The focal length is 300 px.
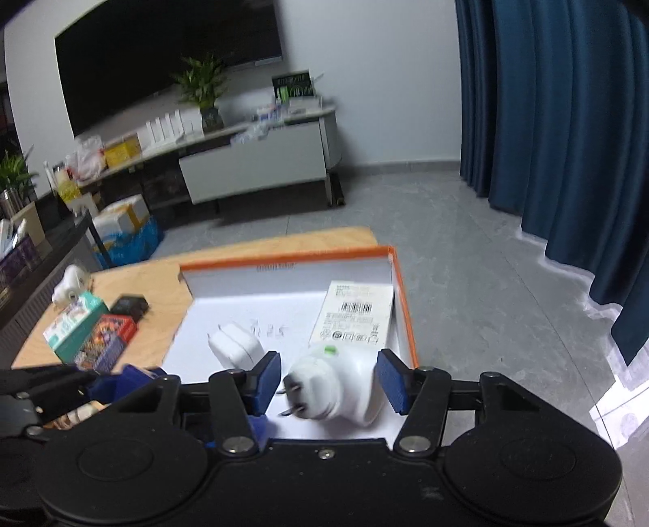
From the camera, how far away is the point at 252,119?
1.22 metres

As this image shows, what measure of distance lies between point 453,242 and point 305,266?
0.90 meters

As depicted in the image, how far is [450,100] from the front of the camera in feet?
4.28

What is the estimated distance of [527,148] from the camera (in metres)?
0.93

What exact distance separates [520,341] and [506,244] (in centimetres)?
47.3

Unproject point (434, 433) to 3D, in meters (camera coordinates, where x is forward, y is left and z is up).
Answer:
(0.061, -0.025, -0.034)

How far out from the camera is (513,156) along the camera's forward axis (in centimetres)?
100.1

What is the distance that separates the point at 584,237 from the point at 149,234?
179.7 cm

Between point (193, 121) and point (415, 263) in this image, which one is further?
point (193, 121)

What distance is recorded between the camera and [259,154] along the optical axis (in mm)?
1095

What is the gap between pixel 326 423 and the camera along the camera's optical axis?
0.661ft

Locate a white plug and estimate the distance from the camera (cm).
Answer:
[71, 284], 34.6 cm

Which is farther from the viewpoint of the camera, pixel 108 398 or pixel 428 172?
pixel 428 172

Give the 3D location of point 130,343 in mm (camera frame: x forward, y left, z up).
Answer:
(292, 227, -67)

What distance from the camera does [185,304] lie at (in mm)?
336

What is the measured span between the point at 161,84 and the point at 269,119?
0.73m

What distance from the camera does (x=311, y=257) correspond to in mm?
293

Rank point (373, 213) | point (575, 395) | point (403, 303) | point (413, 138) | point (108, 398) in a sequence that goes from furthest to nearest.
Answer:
1. point (413, 138)
2. point (373, 213)
3. point (575, 395)
4. point (403, 303)
5. point (108, 398)
